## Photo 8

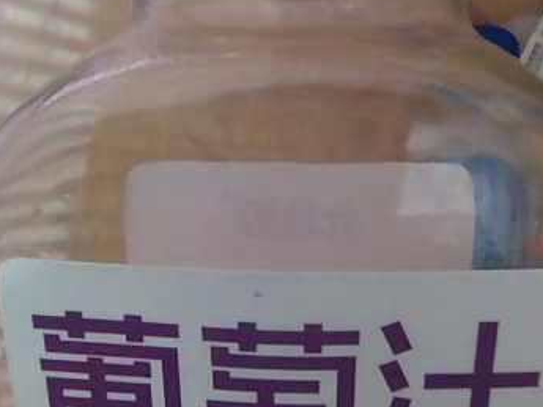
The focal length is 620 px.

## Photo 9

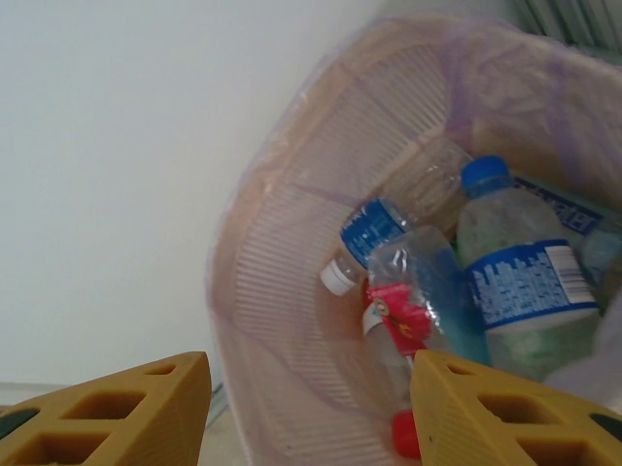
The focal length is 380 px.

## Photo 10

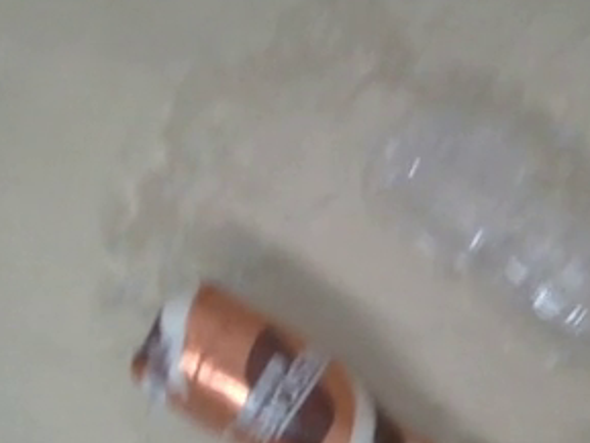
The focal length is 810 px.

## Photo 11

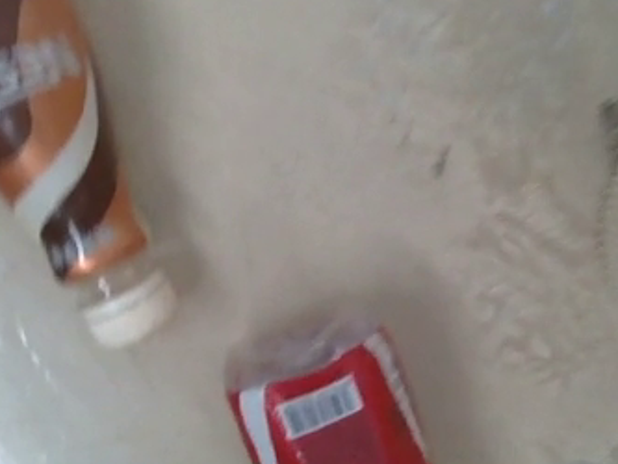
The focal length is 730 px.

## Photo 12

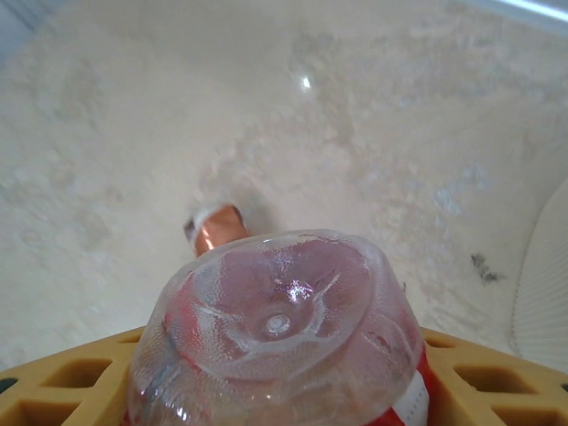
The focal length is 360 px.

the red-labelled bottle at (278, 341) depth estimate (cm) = 6.2
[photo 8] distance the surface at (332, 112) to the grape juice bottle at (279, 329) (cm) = 2.0
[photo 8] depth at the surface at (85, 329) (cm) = 5.7
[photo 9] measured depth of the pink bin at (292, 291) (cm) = 34.5
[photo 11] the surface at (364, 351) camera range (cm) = 23.0
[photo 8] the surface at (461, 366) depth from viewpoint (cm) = 5.5
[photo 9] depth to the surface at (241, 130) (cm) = 49.3
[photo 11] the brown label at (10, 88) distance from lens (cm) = 22.0
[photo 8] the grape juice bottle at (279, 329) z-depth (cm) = 5.5
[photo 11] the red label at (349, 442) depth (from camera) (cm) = 22.7
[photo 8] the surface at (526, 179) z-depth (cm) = 5.5
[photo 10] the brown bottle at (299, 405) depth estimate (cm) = 33.8
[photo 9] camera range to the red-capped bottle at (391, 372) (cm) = 31.7
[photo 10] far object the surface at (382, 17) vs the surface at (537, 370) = surface at (382, 17)
